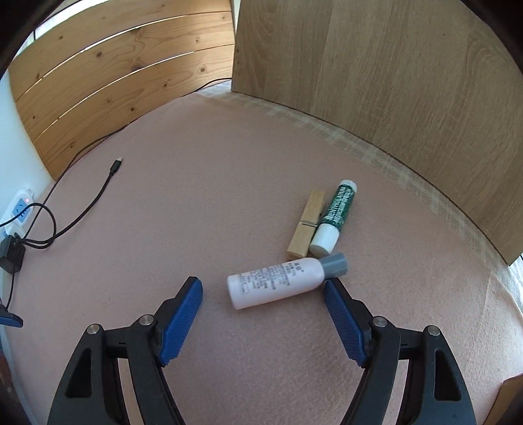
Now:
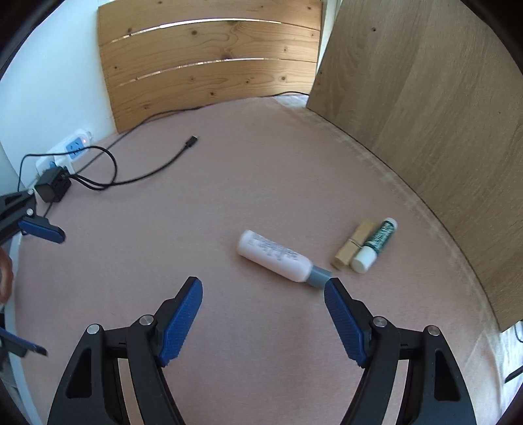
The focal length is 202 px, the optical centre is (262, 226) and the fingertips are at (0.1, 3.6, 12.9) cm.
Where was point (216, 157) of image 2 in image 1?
[140, 175]
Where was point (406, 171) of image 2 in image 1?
[354, 123]
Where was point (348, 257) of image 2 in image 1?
[304, 244]
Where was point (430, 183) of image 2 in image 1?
[386, 129]
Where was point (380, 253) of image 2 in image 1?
[343, 226]
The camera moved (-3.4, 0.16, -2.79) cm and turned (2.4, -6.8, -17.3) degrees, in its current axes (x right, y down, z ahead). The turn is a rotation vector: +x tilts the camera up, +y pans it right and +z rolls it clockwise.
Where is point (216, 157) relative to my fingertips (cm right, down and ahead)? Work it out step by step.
In image 1: (140, 175)
Lens distortion: too large to triangulate
Depth by eye ≈ 22.9 cm
Right of the camera ≈ -5.5 cm
Down from the camera ≈ -8.3 cm
Offset = (right, down, depth) - fingertips = (-5.5, -8.3, 22.9) - (0.1, 3.6, 12.9) = (-5.6, -11.9, 10.0) cm
Is that point where the fingertips would close? no
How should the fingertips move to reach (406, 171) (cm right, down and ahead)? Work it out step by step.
In image 1: (354, 123)
Lens distortion: too large to triangulate
Depth by eye ≈ 23.6 cm
Right of the camera ≈ 21.5 cm
Down from the camera ≈ -8.2 cm
Offset = (right, down, depth) - fingertips = (21.5, -8.2, 23.6) - (0.1, 3.6, 12.9) = (21.4, -11.8, 10.7) cm
Is that point where the fingertips would close? no
